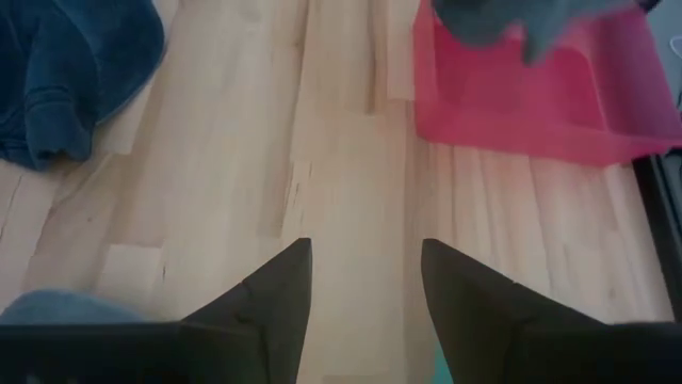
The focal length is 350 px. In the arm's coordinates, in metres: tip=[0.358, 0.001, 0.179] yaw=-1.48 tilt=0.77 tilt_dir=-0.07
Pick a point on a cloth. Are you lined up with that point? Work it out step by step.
Cloth: at (81, 46)
Where the gripper would land if it went straight down: (316, 304)
Offset right in the image ≈ -0.203 m
Offset up in the image ≈ 0.191 m
Image right, in the arm's axes = (cos(yaw), sin(yaw)) = (cos(-1.48), sin(-1.48)) = (0.091, -0.996)
Image up, in the arm's axes = (-sin(yaw), cos(yaw)) = (0.996, 0.091)
Move = offset right × image right + offset up × image up = -0.203 × (0.091, -0.996) + 0.191 × (0.996, 0.091) = (0.172, 0.220) m
Goal = tip + move = (0.358, 0.001) + (0.172, 0.220) = (0.530, 0.221) m
Distance to move = √(0.172² + 0.220²) = 0.279 m
Lined up (within 0.02 m)? 0.279 ≥ 0.02, so no
